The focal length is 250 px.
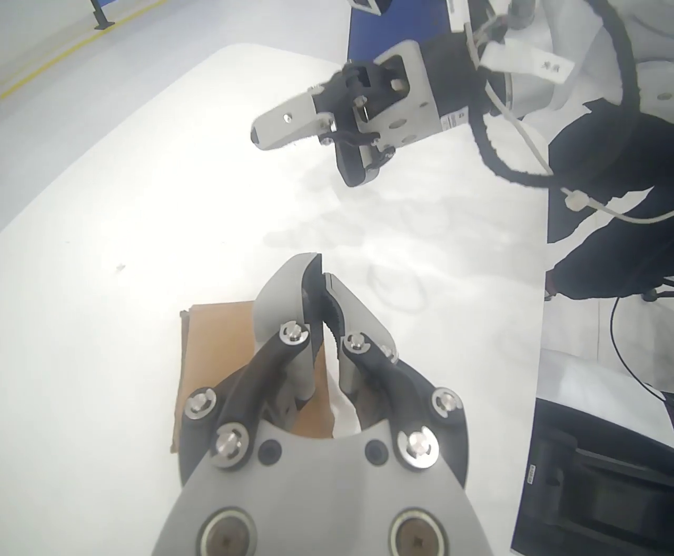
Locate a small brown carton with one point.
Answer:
(216, 341)

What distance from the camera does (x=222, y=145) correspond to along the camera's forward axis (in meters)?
0.336

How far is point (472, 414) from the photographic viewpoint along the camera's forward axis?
20.7 cm

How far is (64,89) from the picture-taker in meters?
1.585

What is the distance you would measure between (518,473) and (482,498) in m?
0.038

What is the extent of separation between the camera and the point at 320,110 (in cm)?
14.9

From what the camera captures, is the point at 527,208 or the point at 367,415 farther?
the point at 527,208

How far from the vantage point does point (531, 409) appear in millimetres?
210

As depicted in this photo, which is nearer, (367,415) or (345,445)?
(345,445)

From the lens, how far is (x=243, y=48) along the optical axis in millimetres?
451

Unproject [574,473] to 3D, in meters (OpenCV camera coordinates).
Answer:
(0.536, 0.425, 0.484)

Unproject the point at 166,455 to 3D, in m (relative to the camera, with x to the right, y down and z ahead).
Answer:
(-0.127, 0.140, 0.189)

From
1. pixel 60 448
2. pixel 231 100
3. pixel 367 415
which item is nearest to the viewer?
pixel 367 415

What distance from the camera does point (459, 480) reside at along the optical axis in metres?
0.058

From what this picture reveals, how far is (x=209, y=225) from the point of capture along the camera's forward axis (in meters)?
0.282

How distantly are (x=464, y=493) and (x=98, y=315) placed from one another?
31.2 centimetres

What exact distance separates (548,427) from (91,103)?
8.857 ft

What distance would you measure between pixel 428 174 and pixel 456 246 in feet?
0.364
